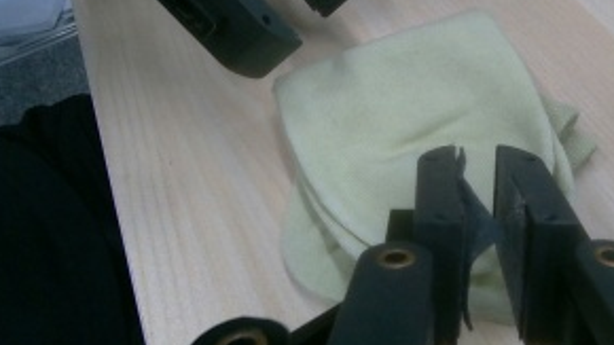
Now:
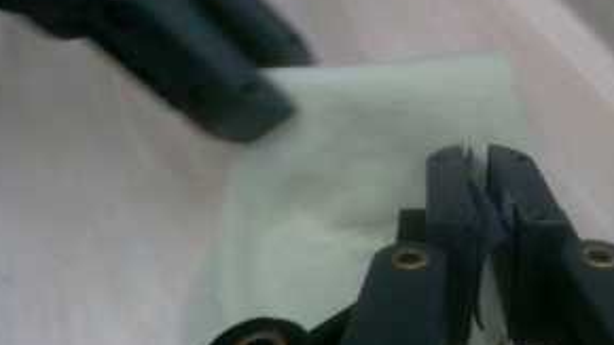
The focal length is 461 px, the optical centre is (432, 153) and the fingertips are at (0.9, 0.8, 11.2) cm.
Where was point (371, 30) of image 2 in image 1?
out of view
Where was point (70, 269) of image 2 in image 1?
[174, 169]
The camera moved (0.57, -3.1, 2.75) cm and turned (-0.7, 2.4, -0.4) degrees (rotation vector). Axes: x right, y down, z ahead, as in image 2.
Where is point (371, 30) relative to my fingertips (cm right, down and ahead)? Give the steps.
In image 1: out of view, so can't triangulate
Depth ≈ 17.8 cm
Right of the camera = (x - centre x) × depth / focal length = (371 - 432) × 17.8 / 461 = -2.4 cm
Down from the camera = (y - centre y) × depth / focal length = (30 - 153) × 17.8 / 461 = -4.7 cm
From the fingertips = (right, down, depth) - fingertips = (-2.4, -4.7, 17.8) - (0.9, 0.8, 11.2) = (-3.3, -5.5, 6.6) cm
Between the fingers? no
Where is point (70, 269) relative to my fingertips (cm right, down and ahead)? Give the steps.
In image 1: (174, 169)
Lens distortion: small
With the camera's turn undone = (174, 169) rotated by (0.7, -2.4, 0.4) degrees = (148, 162)
Parallax in y = 162 - 269 = -107 px
Pixels from centre = 162 - 153 = 9 px
Depth = (focal length × move down - pixels from centre × move ahead) / parallax = (461 × (-3.1) - 9 × 2.75) / (-107) = (-1429.1 - 24.75) / (-107) = -1453.85 / (-107) = 13.6 cm
Right of the camera = (x - centre x) × depth / focal length = (70 - 432) × 13.6 / 461 = -10.7 cm
Down from the camera = (y - centre y) × depth / focal length = (269 - 153) × 13.6 / 461 = 3.4 cm
From the fingertips = (right, down, depth) - fingertips = (-10.7, 3.4, 13.6) - (0.9, 0.8, 11.2) = (-11.6, 2.6, 2.4) cm
Between the fingers? no
